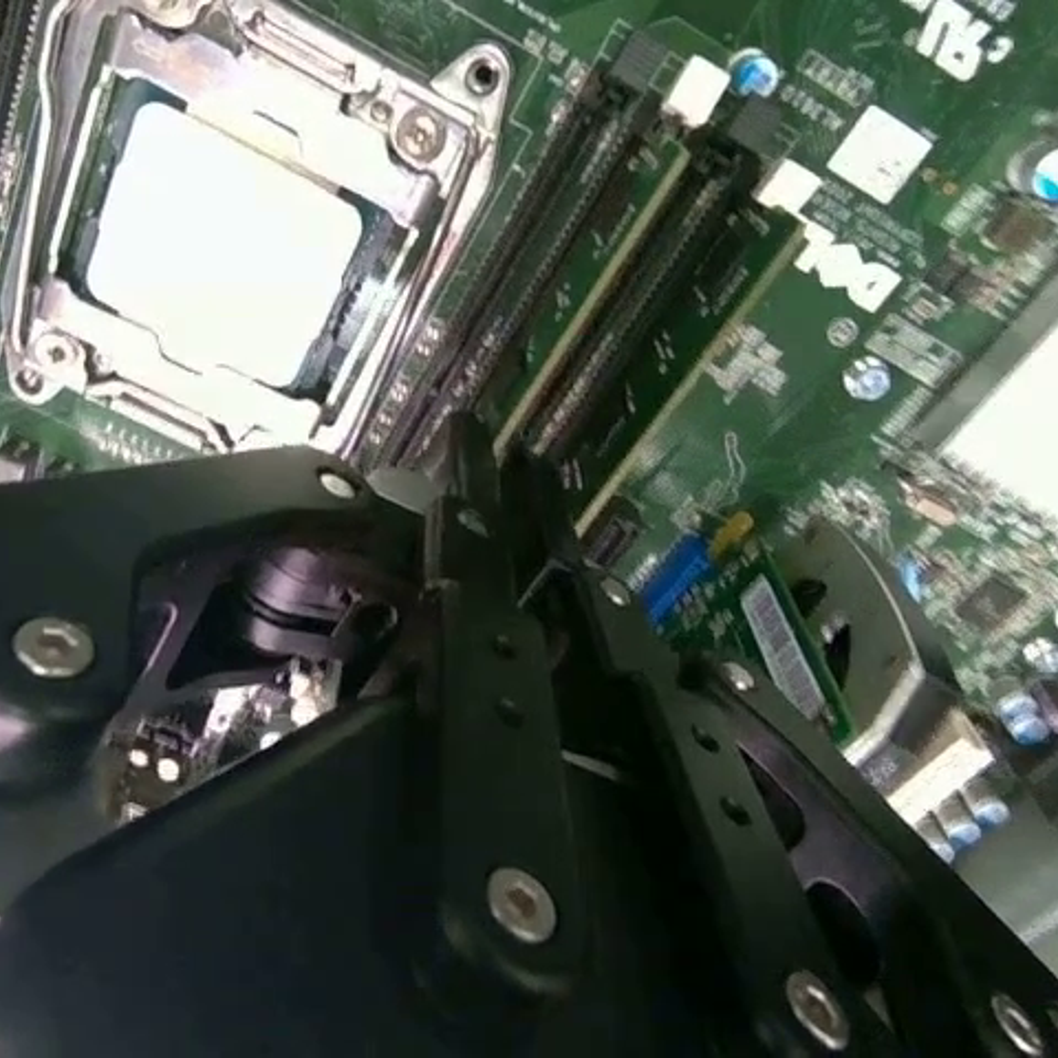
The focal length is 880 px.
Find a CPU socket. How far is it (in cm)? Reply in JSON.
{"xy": [258, 197], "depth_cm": 15.3}
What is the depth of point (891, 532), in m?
0.19
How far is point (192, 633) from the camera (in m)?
0.10
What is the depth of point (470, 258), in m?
0.16
